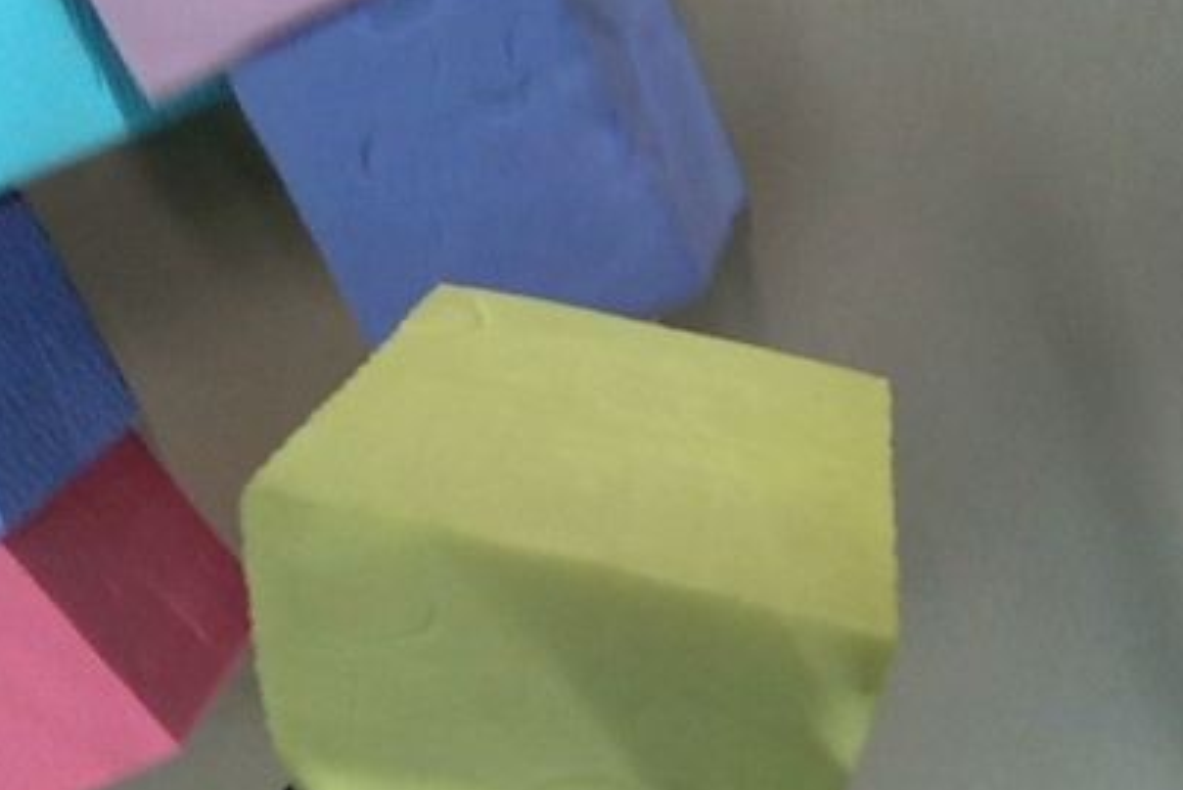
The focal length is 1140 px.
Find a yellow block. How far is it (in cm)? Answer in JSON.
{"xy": [570, 556], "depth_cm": 10.3}
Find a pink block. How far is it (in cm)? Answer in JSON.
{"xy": [48, 662], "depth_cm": 23.8}
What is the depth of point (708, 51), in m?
0.217
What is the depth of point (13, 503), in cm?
23.0
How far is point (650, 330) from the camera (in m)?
0.154
